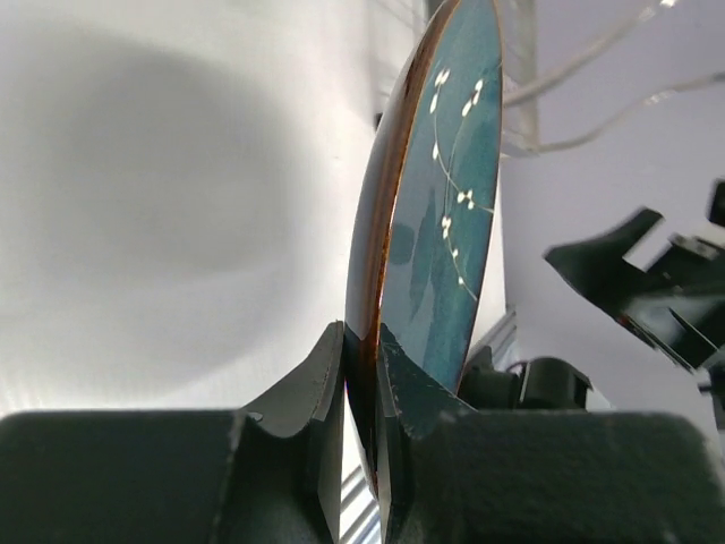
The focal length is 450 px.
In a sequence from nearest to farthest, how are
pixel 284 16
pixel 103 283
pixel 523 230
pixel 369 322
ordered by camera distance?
pixel 369 322 < pixel 103 283 < pixel 284 16 < pixel 523 230

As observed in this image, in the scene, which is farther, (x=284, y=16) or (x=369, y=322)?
(x=284, y=16)

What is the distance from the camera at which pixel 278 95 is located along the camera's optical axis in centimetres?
29.5

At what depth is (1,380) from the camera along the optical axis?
16.8cm

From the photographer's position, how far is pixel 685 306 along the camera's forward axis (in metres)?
0.34

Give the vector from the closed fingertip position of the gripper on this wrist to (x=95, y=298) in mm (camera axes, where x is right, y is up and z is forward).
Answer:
(-119, 8, 47)

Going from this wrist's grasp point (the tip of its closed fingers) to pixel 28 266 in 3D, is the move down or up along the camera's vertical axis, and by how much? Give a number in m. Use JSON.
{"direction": "up", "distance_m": 0.022}

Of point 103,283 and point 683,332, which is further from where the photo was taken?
point 683,332

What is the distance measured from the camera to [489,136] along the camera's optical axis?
0.781 feet

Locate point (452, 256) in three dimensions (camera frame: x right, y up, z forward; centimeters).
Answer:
(4.8, 1.2, 24.7)

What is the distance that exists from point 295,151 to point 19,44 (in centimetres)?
16.4

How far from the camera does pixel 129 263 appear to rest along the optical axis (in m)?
0.21

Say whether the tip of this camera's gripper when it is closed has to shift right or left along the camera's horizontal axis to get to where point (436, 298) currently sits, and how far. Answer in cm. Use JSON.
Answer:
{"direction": "right", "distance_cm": 4.0}

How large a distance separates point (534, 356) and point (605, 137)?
42.4cm

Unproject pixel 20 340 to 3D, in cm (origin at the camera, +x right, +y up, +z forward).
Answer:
(-13.5, -2.4, 17.2)

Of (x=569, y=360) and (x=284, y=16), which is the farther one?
(x=569, y=360)

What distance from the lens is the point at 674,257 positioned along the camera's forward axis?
40.3 centimetres

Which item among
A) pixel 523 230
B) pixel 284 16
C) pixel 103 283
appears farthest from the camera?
pixel 523 230

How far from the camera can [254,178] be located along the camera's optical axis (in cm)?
27.8

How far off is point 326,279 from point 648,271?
0.30 metres

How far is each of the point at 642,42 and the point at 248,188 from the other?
74.9cm

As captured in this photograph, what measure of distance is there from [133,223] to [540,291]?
2.586 feet

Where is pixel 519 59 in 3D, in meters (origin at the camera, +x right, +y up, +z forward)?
(0.228, 0.324, 0.651)

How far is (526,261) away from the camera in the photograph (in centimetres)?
85.8

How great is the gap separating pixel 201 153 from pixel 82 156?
0.06m

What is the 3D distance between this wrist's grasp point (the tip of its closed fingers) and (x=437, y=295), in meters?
0.10

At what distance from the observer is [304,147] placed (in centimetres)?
31.9
